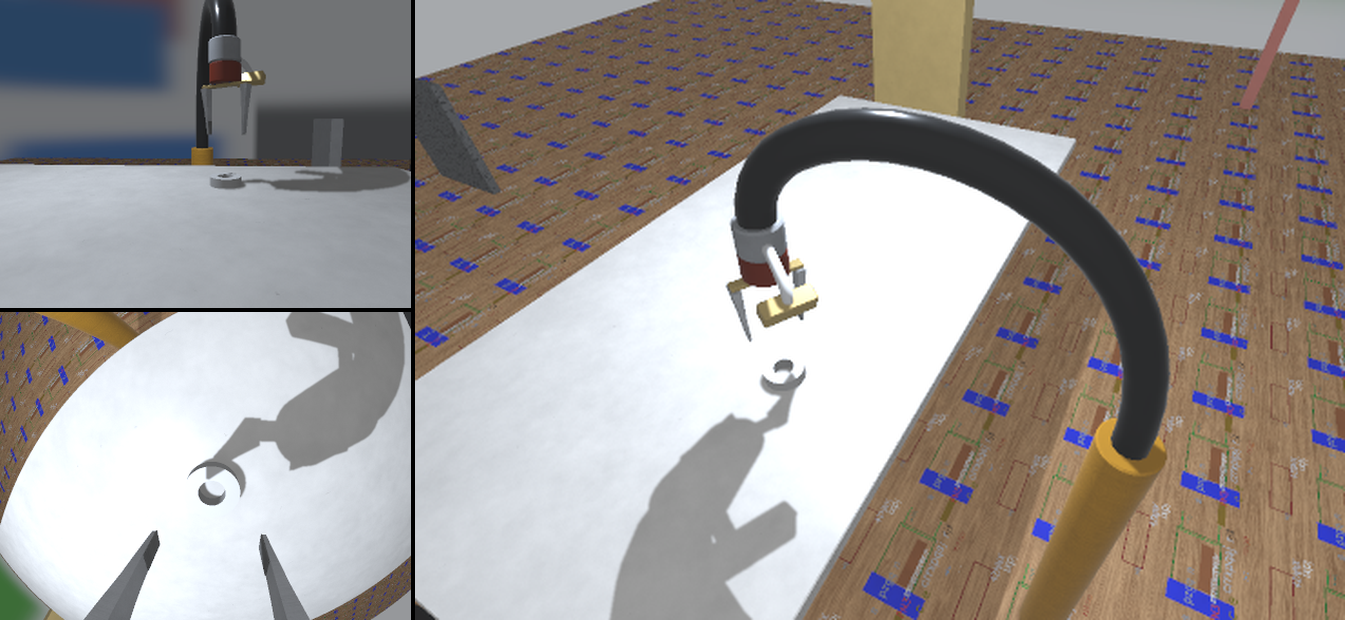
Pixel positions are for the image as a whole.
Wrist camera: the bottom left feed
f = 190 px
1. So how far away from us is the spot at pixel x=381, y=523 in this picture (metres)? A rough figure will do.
~0.23 metres.
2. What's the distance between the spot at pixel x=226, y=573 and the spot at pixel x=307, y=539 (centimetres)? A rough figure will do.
~15 centimetres.
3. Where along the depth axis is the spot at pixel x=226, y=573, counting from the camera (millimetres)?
~276 millimetres.
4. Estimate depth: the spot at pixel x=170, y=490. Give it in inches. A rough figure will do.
~9 inches.
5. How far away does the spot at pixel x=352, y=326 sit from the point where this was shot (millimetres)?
~146 millimetres.
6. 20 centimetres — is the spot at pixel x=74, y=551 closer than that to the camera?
No.
